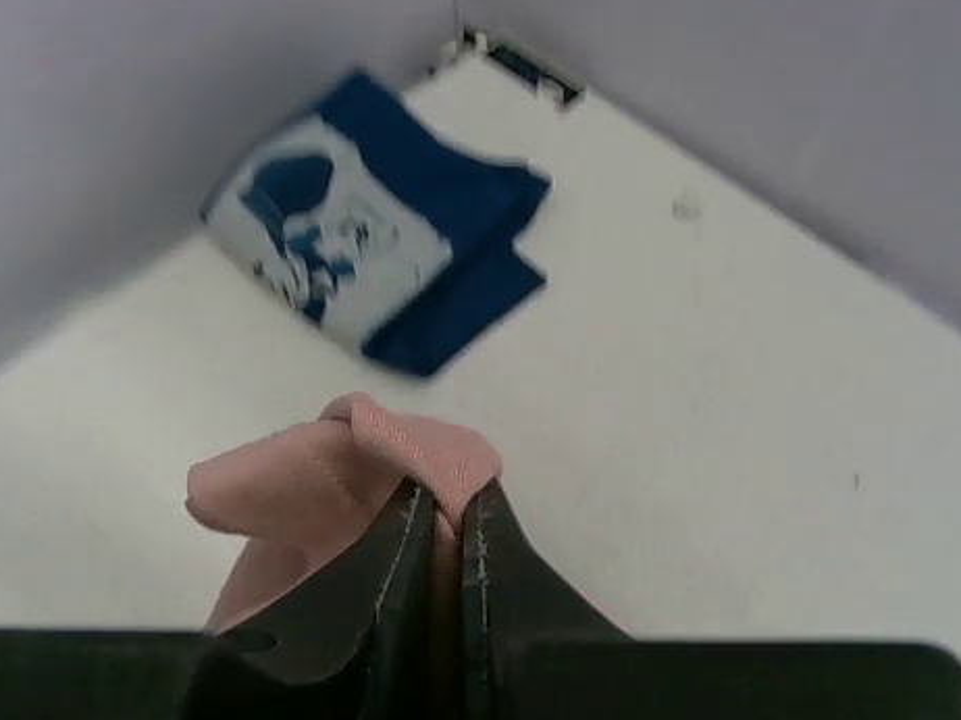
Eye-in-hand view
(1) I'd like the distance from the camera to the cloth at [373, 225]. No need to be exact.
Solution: 597mm
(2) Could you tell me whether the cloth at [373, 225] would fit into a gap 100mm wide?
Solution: no
